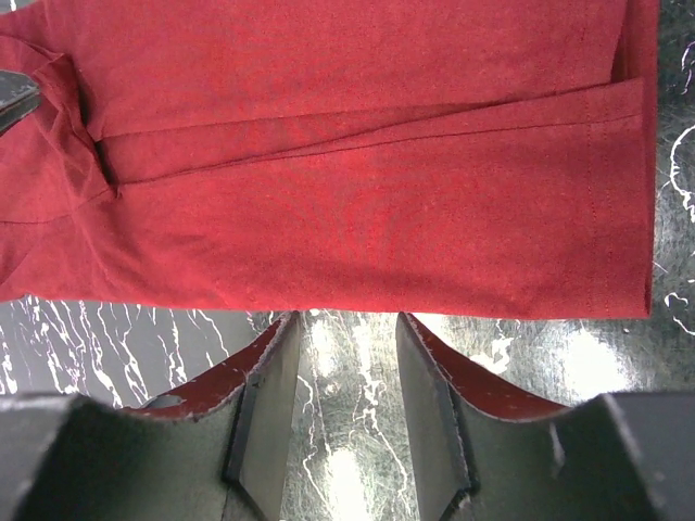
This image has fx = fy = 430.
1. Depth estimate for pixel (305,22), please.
approx. 236 mm
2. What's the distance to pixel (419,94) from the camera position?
approx. 214 mm
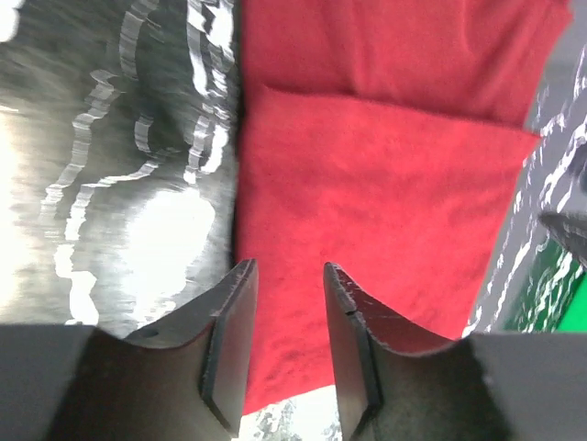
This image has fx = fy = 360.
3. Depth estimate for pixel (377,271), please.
approx. 286 mm
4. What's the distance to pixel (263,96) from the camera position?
approx. 190 mm
